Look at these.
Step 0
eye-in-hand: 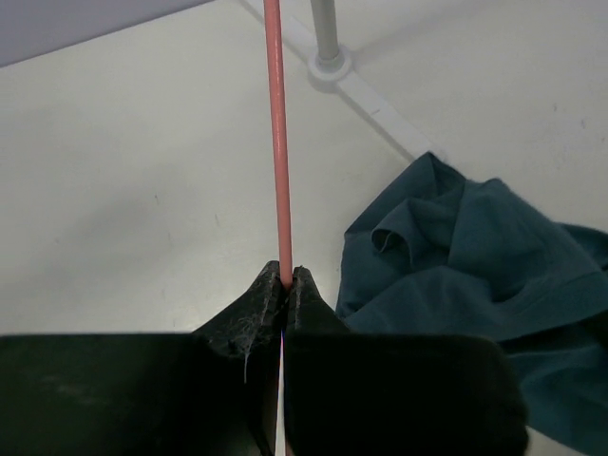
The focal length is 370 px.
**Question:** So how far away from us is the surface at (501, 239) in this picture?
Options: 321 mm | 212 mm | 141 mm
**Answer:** 321 mm

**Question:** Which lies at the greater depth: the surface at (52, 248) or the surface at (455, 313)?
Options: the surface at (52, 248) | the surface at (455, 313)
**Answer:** the surface at (52, 248)

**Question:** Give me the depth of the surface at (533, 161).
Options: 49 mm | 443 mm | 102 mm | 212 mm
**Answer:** 443 mm

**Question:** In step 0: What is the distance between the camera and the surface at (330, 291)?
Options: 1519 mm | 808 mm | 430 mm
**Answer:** 430 mm

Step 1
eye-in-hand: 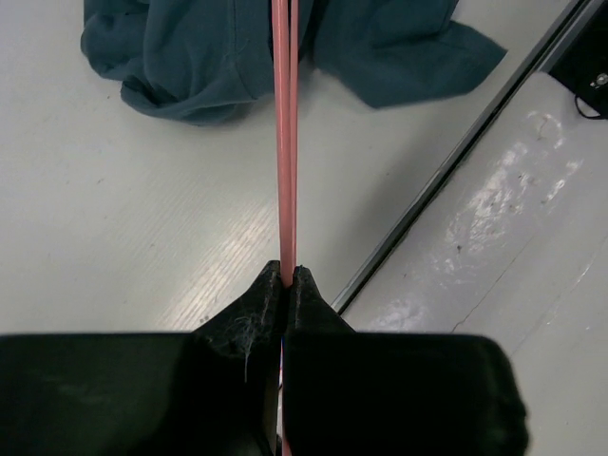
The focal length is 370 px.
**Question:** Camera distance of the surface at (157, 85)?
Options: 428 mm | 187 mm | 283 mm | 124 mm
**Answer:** 283 mm

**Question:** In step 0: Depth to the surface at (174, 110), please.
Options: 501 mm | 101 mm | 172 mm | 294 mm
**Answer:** 501 mm

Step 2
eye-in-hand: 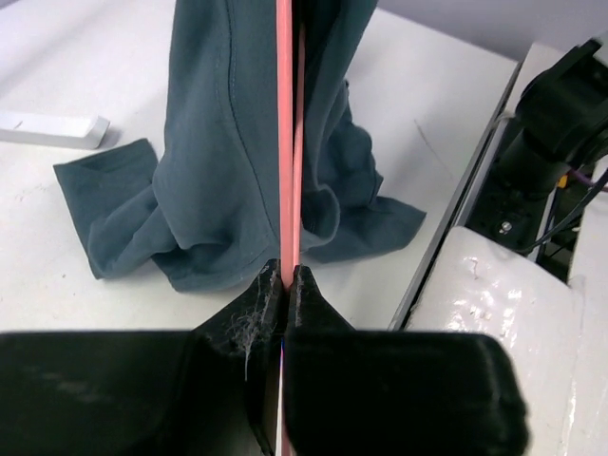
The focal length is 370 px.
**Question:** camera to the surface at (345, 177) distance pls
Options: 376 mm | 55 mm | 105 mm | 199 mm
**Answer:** 376 mm

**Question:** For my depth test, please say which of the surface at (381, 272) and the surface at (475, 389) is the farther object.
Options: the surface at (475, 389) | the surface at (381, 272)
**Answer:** the surface at (381, 272)

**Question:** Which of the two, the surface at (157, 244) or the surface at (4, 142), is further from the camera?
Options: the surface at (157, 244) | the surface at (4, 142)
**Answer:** the surface at (4, 142)

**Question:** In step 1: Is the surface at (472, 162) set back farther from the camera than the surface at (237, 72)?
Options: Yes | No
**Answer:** Yes

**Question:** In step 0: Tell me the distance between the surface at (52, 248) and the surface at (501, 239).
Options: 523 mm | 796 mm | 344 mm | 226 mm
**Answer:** 523 mm

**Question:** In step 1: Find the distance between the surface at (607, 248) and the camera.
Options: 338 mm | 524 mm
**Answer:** 338 mm

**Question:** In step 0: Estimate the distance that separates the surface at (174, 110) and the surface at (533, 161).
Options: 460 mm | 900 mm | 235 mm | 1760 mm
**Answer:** 460 mm

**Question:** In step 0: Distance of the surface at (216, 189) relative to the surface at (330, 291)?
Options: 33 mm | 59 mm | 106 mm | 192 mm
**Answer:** 192 mm

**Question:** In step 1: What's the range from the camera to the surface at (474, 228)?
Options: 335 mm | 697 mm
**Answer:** 335 mm

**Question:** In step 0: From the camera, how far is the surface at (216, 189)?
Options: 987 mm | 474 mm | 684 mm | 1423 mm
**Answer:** 474 mm

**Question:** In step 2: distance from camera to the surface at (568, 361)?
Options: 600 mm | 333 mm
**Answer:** 333 mm

